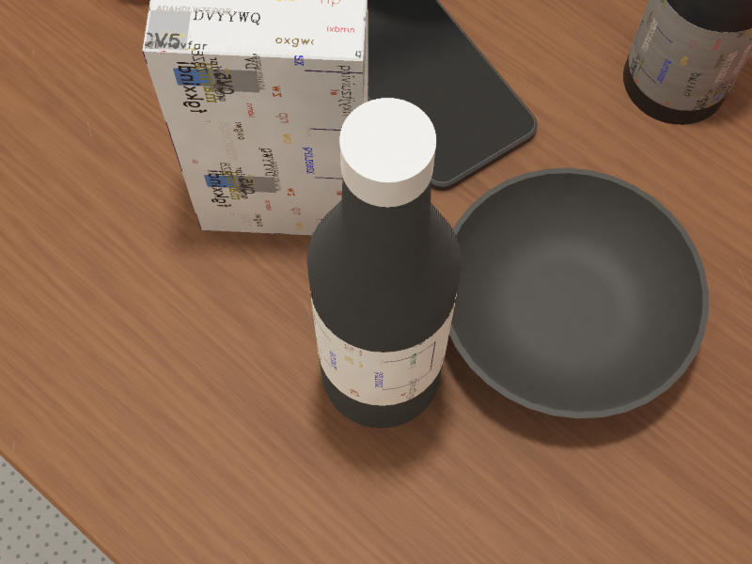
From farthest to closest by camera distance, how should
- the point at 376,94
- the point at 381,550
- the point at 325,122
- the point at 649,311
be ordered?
the point at 376,94
the point at 649,311
the point at 381,550
the point at 325,122

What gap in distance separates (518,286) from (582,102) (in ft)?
0.393

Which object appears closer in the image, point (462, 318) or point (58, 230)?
point (462, 318)

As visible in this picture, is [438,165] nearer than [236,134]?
No

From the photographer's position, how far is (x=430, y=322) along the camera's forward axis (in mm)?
427

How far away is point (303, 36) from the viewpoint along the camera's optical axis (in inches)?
17.23

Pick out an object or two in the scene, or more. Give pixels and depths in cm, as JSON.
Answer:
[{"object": "bowl", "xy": [577, 293], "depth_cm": 57.1}]

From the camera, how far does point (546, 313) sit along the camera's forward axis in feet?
1.859

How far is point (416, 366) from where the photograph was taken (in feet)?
1.537

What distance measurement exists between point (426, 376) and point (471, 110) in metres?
0.180

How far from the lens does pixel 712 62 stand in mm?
558

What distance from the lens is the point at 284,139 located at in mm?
494

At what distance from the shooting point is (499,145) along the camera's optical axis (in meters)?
0.599

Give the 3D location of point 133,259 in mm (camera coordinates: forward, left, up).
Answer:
(581, 127, 12)

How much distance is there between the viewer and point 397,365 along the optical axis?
0.457m

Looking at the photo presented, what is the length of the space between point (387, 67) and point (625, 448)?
0.799 ft

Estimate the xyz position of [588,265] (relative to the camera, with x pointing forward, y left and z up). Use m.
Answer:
(0.577, -0.111, 0.009)

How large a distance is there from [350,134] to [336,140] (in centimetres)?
14.8
